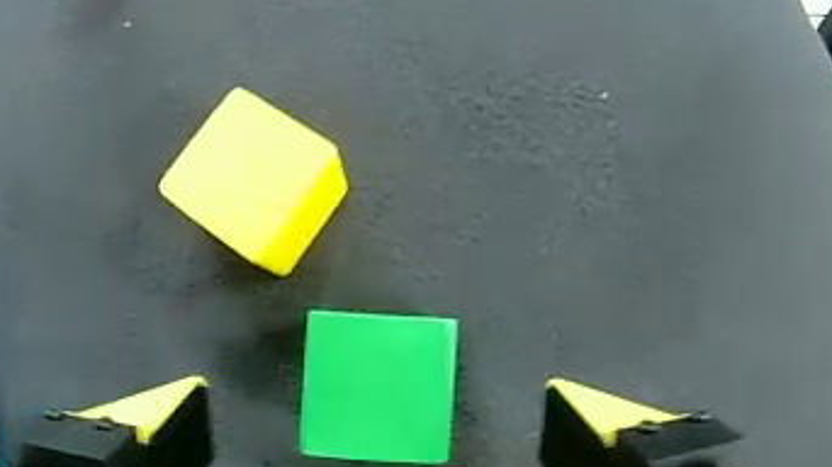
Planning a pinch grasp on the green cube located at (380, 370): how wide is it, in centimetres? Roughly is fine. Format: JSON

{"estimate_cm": 3}

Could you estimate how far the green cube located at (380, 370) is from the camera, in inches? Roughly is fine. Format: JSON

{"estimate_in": 4}

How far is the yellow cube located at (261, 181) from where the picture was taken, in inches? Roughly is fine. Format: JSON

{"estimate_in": 4}

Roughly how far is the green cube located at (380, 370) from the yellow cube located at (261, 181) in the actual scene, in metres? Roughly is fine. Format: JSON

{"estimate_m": 0.05}

